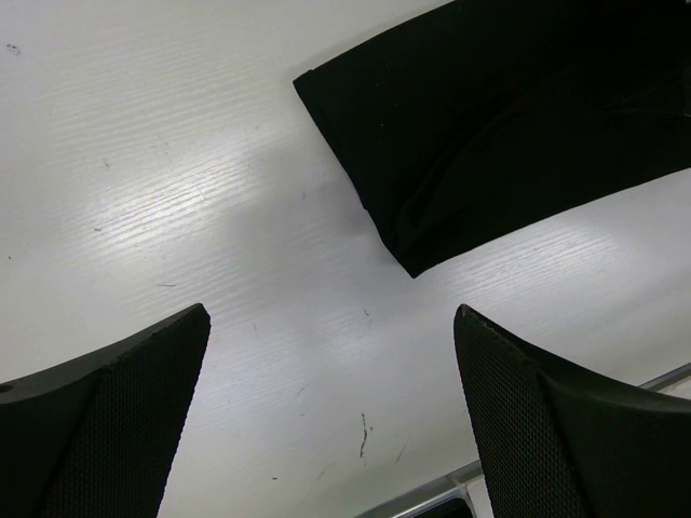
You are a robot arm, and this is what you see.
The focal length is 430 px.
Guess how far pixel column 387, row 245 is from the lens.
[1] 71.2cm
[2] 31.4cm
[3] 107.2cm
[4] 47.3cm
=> [2] 31.4cm
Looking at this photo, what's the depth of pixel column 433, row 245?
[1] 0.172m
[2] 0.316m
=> [2] 0.316m
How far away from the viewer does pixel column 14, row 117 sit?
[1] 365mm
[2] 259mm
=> [2] 259mm
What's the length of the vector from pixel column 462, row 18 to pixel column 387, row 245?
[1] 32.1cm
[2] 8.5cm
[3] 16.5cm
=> [3] 16.5cm
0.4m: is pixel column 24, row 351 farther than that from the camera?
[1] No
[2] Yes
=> [1] No
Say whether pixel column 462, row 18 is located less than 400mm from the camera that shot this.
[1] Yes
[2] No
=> [1] Yes
